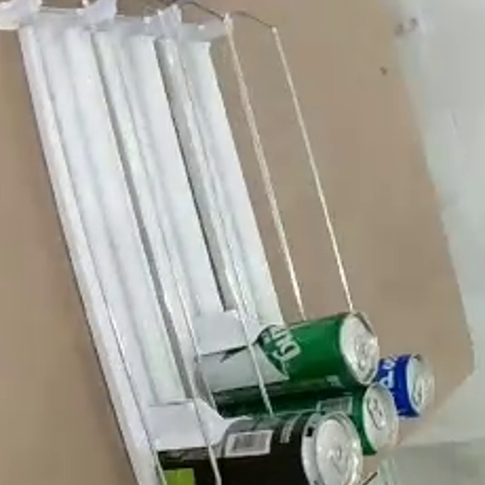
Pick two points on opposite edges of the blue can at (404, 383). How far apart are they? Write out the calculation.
Actual size ~ 4.7 cm
Edge pixels: (404, 355), (404, 416)
Size in the image = 416 - 355 = 61 px
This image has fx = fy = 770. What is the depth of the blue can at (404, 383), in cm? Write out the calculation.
Distance = focal length * actual size / size in the image = 770 * 4.7 / 61 = 59.3 cm
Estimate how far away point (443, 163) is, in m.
2.030
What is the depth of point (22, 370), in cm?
43.7
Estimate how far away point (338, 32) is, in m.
0.891
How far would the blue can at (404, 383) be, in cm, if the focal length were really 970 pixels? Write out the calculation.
Distance = focal length * actual size / size in the image = 970 * 4.7 / 61 = 74.7 cm
